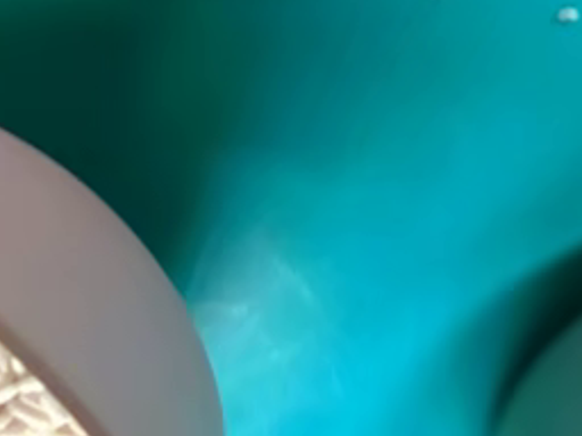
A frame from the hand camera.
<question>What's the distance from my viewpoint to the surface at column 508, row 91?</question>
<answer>about 5.1 in</answer>
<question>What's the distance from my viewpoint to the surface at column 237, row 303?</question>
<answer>about 5.7 in</answer>
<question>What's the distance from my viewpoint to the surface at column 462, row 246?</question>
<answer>about 5.6 in</answer>
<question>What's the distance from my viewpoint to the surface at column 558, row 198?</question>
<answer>about 5.5 in</answer>
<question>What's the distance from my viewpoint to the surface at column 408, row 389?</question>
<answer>about 6.1 in</answer>
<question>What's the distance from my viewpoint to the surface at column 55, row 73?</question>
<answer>about 4.9 in</answer>
